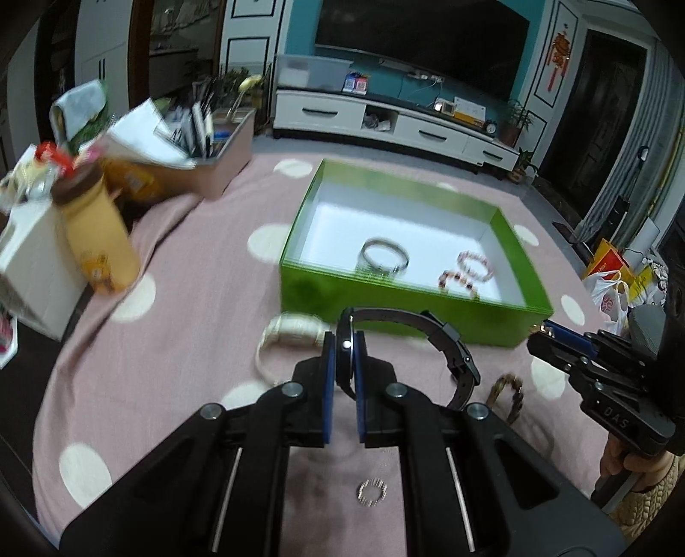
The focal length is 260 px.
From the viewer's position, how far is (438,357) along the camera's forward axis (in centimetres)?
24.3

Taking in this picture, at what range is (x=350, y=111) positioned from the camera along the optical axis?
155.0 centimetres

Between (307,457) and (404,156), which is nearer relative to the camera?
(307,457)

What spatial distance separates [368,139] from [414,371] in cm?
185.9

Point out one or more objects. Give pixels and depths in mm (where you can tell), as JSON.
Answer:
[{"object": "brown link bracelet", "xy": [510, 396]}, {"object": "sparkly ring", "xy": [373, 489]}, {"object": "cream watch", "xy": [291, 332], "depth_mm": 200}, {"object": "yellow bottle", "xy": [101, 240]}, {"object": "black watch", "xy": [428, 343]}, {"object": "silver bangle", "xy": [384, 256]}]

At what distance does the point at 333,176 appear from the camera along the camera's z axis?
0.352 meters

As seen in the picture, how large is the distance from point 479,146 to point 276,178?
78.93 inches

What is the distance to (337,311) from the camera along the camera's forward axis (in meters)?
0.230

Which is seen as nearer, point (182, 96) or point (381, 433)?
point (381, 433)

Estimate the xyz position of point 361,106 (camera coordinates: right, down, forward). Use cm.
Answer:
(13.3, -111.8, 152.7)

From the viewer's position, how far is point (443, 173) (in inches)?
69.77

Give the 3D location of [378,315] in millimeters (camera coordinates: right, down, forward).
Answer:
(19, 23, 136)

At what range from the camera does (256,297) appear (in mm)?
256

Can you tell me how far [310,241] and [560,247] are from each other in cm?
204.0

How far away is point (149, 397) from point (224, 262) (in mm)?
171

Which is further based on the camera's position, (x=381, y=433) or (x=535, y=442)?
(x=535, y=442)

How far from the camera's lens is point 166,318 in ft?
0.706

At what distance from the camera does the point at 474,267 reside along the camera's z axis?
347mm
